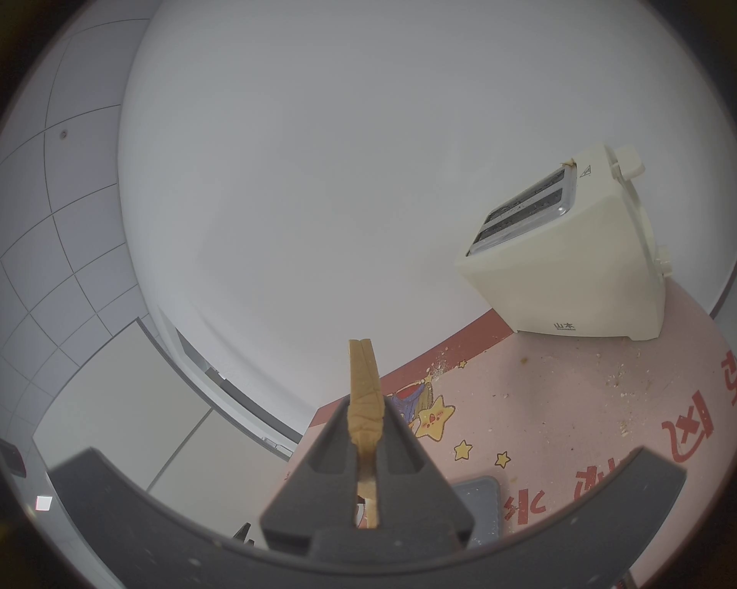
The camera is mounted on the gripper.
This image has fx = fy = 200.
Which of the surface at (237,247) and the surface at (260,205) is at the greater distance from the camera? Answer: surface at (237,247)
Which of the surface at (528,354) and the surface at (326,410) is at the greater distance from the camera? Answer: surface at (326,410)
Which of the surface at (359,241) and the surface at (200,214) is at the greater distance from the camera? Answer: surface at (200,214)
